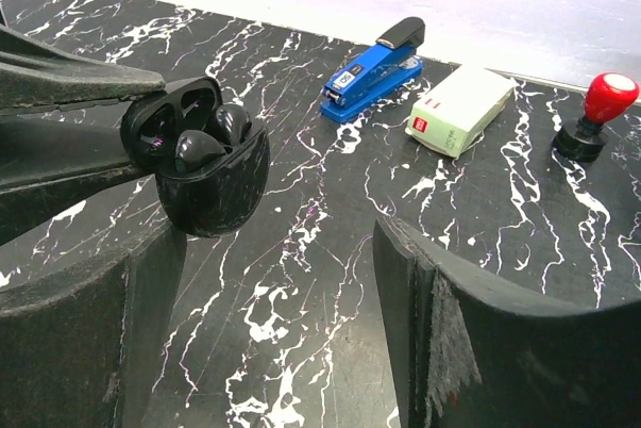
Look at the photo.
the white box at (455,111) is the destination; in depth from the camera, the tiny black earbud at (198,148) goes farther
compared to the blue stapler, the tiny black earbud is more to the left in this shot.
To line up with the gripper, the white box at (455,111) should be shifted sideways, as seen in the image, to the left.
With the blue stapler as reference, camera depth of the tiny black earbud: closer.
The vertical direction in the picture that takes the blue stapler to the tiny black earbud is down.
